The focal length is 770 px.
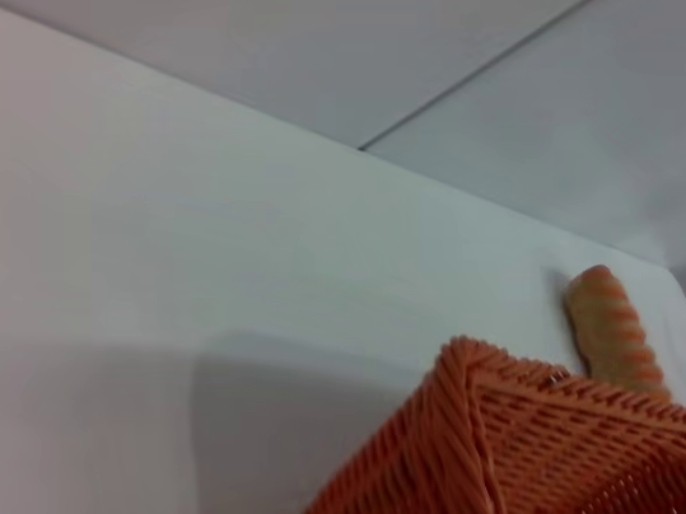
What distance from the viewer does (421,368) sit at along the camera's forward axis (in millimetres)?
397

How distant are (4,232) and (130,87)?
10.2cm

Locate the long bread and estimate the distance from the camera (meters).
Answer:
[615, 330], 0.556 meters

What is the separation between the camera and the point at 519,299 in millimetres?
533

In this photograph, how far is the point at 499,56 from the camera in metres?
0.400

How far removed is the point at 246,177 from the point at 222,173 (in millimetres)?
15

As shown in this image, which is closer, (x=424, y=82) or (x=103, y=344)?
(x=103, y=344)

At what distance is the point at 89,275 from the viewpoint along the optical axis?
26.1 centimetres

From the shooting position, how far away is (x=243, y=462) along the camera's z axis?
0.276 meters

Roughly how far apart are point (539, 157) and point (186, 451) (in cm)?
34.9

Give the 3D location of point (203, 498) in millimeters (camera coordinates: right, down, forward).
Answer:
(-46, 79, 256)

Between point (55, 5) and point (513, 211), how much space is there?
0.396 m

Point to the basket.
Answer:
(527, 468)

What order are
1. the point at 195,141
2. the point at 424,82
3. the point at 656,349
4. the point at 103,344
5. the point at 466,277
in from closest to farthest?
the point at 103,344, the point at 195,141, the point at 424,82, the point at 466,277, the point at 656,349

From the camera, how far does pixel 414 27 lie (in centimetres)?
35.9

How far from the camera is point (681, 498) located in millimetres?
358

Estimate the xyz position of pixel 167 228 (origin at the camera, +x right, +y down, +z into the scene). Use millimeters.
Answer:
(-68, -11, 300)

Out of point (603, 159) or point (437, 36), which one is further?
point (603, 159)

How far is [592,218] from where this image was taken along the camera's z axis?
66.5 cm
